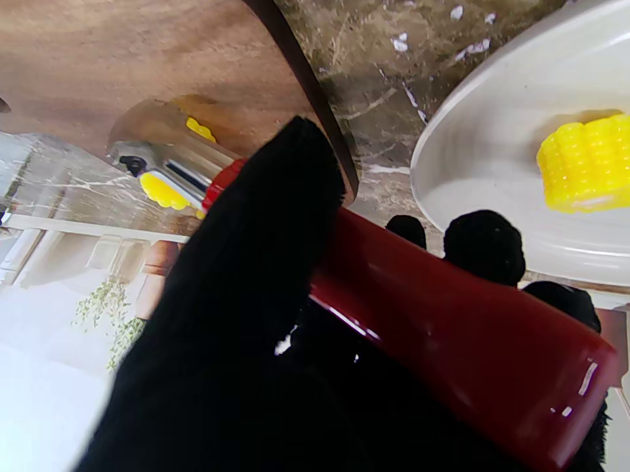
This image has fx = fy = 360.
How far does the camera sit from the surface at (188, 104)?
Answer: 231 mm.
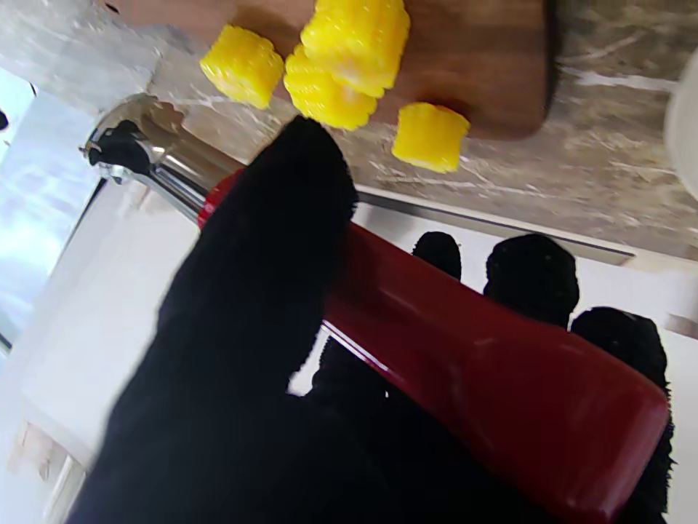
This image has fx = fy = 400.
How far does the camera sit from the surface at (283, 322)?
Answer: 70 mm.
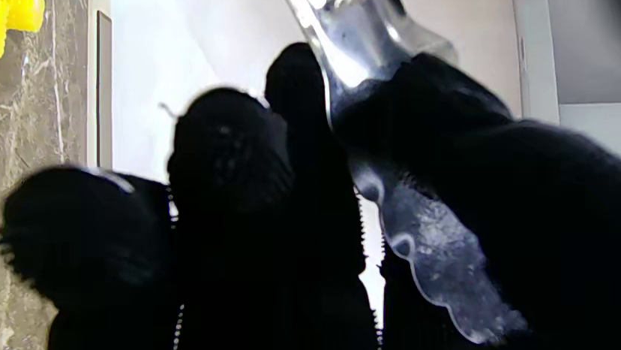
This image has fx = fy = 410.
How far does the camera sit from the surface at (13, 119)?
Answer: 350 mm.
